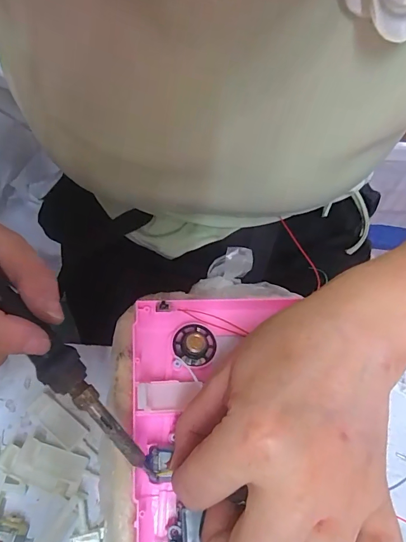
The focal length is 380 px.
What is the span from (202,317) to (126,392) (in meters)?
0.071

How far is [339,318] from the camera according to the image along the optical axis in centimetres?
17.7

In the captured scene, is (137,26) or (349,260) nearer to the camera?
(137,26)

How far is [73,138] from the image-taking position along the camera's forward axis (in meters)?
0.247

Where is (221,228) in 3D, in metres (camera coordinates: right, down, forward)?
(0.017, -0.039, 0.383)

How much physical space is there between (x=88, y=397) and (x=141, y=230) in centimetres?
22.5

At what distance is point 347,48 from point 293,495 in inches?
7.99

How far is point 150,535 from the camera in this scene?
0.193 metres

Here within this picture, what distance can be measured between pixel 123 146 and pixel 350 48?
0.426 ft

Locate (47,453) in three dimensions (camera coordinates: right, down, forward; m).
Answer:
(-0.101, 0.118, 0.224)

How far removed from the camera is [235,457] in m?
0.139

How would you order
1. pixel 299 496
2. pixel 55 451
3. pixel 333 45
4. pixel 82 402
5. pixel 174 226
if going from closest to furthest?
pixel 299 496 < pixel 82 402 < pixel 333 45 < pixel 55 451 < pixel 174 226

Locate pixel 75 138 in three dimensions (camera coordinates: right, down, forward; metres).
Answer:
(-0.083, -0.083, 0.247)

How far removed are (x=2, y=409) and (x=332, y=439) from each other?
0.215 meters

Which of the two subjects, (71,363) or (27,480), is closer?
(71,363)

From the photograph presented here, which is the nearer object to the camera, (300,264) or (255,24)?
(255,24)

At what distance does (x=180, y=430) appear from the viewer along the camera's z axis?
18.7 centimetres

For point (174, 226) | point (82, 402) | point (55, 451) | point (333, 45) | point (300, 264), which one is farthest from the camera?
point (300, 264)

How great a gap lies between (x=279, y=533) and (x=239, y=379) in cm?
5.8

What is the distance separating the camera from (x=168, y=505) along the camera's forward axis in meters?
0.200

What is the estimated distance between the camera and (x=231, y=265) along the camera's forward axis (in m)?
0.290

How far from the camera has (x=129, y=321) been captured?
0.248m

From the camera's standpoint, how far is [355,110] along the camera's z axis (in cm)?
21.7
